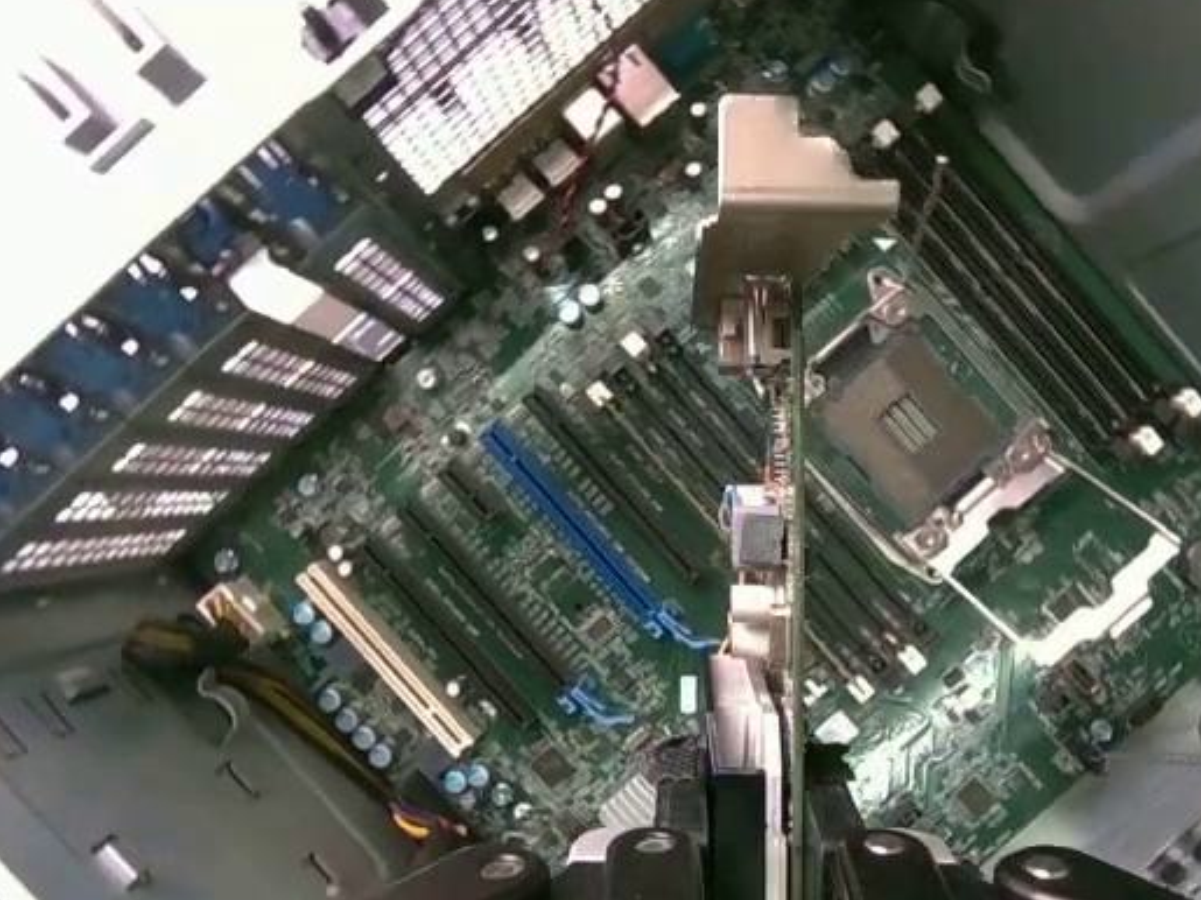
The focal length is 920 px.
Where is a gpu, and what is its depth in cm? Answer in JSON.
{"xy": [752, 635], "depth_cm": 15.7}
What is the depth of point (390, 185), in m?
0.267
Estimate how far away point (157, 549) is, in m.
0.315
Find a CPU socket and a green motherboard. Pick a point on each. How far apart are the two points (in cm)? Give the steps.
CPU socket: at (910, 423), depth ~ 33.8 cm
Green motherboard: at (539, 635), depth ~ 33.7 cm
Offset in the image plane ~ 15.7 cm
Depth offset = 33.8 - 33.7 = 0.1 cm
Distance = sqrt(offset in the image plane**2 + depth offset**2) = sqrt(15.7**2 + 0.1**2) = 15.7 cm
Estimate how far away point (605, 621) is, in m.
0.336
